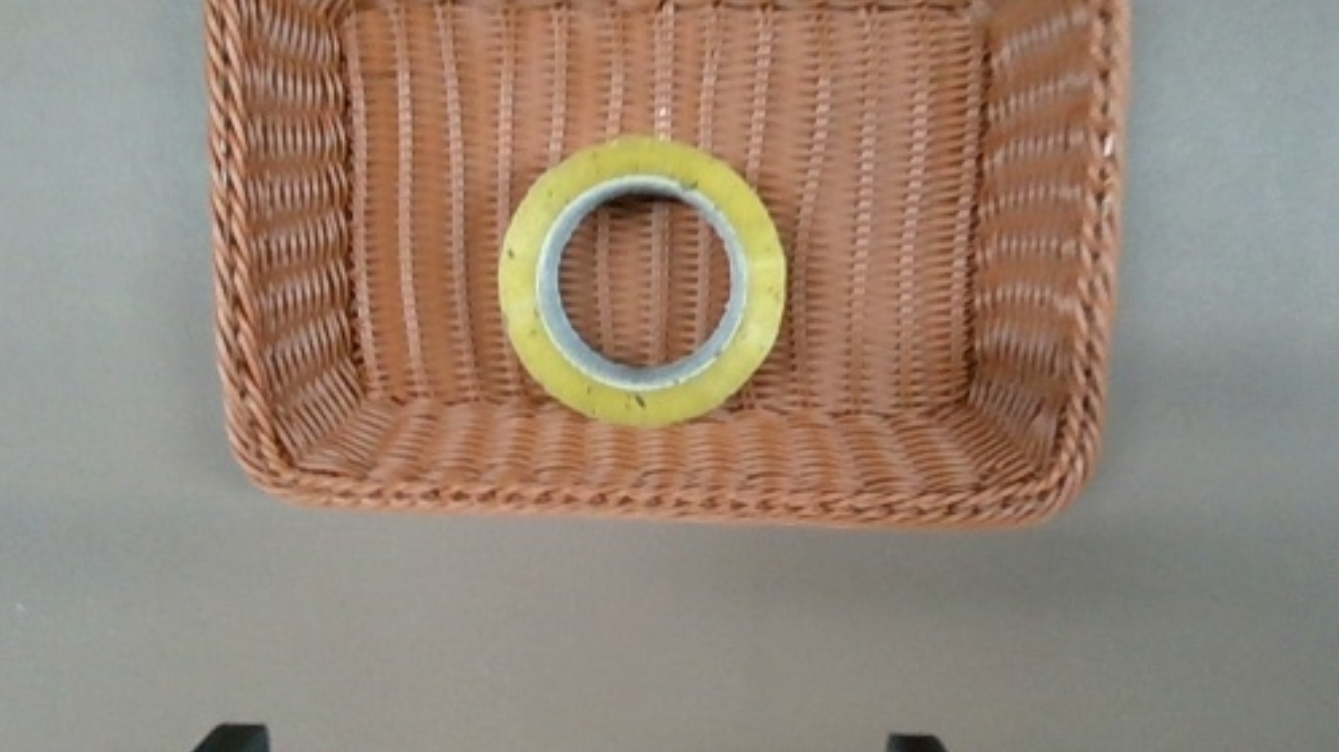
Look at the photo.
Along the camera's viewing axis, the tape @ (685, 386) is 41.1 centimetres out.
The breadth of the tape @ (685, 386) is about 11.1 centimetres.
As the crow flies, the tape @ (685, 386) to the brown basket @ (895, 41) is 17.5 centimetres.
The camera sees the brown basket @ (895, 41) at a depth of 44.2 centimetres.
